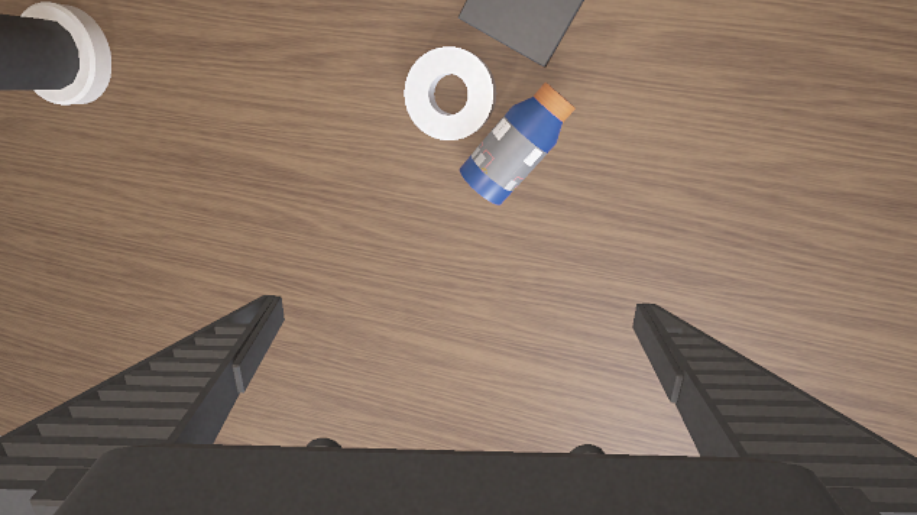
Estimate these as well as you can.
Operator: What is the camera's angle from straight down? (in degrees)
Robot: 23
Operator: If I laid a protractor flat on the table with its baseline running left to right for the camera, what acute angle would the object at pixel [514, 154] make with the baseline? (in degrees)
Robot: 50
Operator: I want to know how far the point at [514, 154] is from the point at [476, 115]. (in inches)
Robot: 1.9
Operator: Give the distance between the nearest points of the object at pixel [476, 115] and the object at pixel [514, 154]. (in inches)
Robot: 0.3
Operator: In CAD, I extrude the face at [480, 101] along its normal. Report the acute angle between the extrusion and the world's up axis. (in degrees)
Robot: 0
